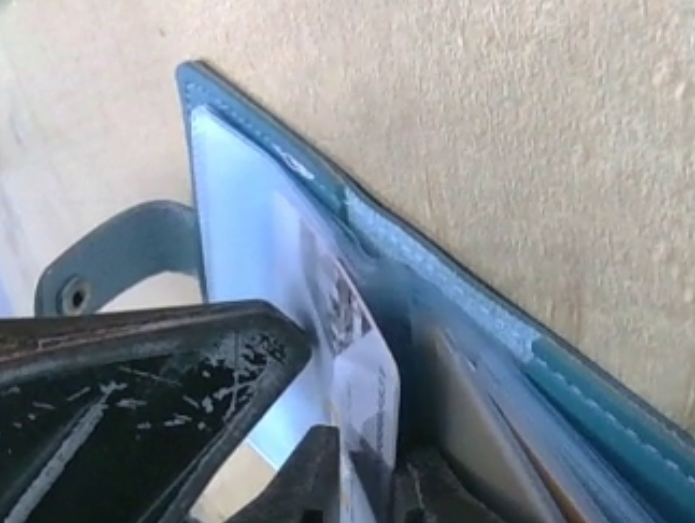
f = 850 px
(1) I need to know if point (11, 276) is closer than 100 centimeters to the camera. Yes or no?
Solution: yes
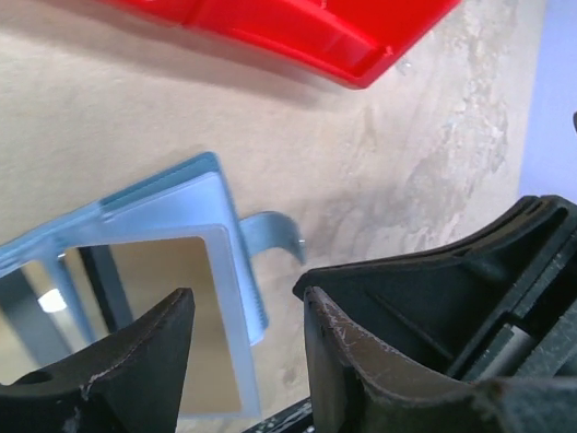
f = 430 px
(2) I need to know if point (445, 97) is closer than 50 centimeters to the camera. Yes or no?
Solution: yes
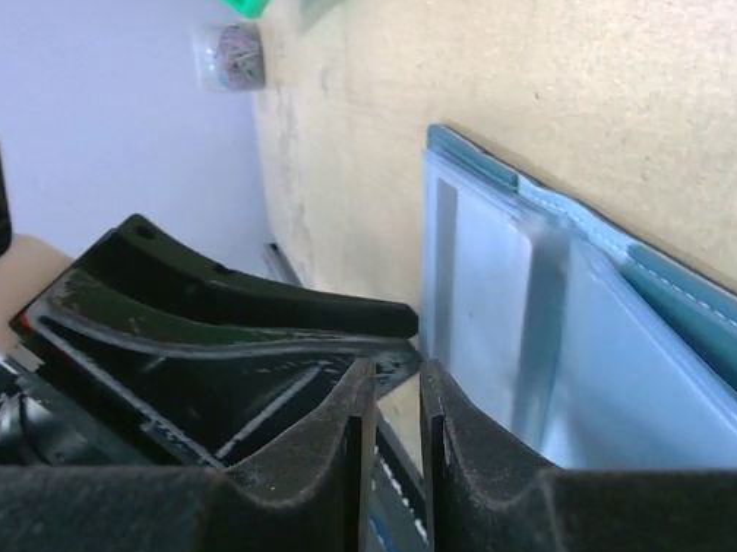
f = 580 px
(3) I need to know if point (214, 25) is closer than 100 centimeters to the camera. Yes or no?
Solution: yes
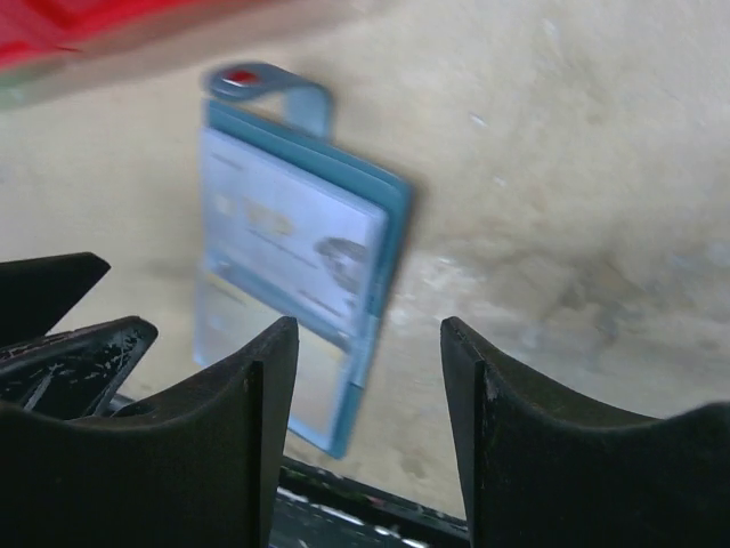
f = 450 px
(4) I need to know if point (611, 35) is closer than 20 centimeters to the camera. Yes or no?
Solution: yes
